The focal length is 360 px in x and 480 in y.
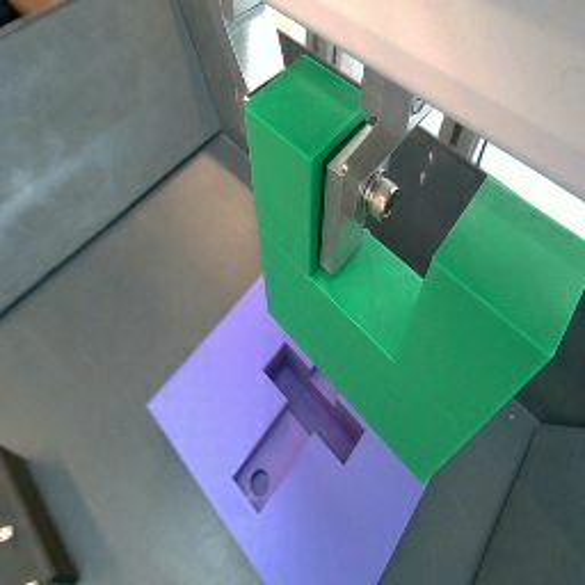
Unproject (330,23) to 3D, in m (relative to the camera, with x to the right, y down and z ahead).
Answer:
(0.010, -0.044, 0.078)

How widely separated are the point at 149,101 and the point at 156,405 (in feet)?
1.175

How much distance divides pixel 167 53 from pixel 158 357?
351 millimetres

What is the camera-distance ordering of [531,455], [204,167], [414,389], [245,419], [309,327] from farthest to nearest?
1. [204,167]
2. [531,455]
3. [245,419]
4. [309,327]
5. [414,389]

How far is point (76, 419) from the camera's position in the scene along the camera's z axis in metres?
0.395

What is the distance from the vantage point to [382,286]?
0.142 m

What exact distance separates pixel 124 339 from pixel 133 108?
0.856 feet

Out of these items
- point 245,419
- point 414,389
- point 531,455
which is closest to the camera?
point 414,389

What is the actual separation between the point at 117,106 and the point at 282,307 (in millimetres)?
454

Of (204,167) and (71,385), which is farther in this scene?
(204,167)

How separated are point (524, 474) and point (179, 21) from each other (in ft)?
2.074

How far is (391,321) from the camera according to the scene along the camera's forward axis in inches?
5.36

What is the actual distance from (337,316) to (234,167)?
453mm

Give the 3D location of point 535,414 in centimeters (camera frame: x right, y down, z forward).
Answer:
(27.8, 10.3, 39.3)

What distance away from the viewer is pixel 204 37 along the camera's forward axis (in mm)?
509

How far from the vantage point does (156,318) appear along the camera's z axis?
1.470 ft

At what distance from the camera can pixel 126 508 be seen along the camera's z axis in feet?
1.176

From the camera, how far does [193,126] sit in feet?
1.858

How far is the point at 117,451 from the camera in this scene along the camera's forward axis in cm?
38.1

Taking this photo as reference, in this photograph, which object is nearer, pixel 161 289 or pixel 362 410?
pixel 362 410

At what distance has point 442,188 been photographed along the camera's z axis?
1.239 feet

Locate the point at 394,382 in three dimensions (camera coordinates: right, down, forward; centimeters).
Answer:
(4.2, 2.6, 13.9)
